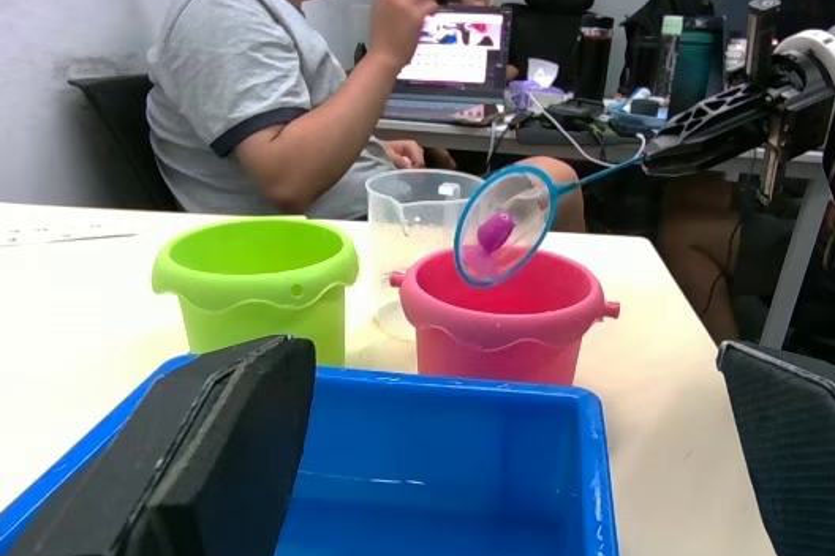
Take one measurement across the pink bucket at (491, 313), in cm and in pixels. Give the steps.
True size ≈ 11.2 cm
Opposite edges: (403, 307), (599, 321)
Apparent size = √((599 − 403)² + (321 − 307)²) = 196 px
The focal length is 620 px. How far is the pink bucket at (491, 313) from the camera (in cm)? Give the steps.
Distance from the camera = focal length × true size ÷ apparent size = 620 × 11.2 ÷ 196 = 35.4 cm
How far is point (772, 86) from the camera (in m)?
0.35
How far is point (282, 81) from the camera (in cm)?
90.9
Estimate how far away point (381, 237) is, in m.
0.49
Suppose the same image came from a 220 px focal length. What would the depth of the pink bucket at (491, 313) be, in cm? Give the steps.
Distance from the camera = focal length × true size ÷ apparent size = 220 × 11.2 ÷ 196 = 12.6 cm
